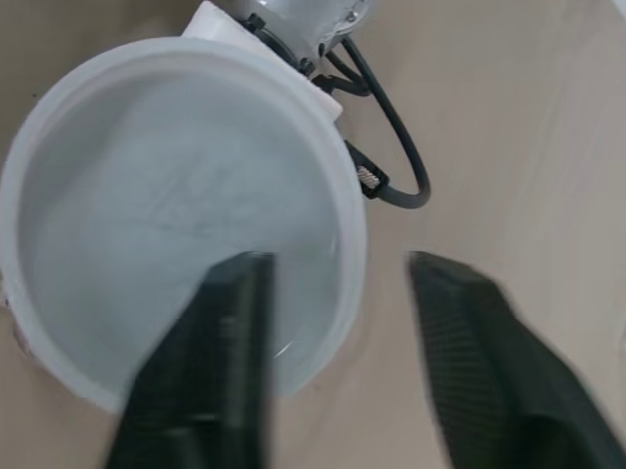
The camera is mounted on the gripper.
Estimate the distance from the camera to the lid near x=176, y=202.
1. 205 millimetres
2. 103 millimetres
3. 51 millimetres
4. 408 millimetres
2. 103 millimetres
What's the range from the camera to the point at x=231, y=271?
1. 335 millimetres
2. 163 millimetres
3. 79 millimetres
3. 79 millimetres
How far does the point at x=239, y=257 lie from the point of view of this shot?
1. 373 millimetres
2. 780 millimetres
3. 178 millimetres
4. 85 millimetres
4. 85 millimetres
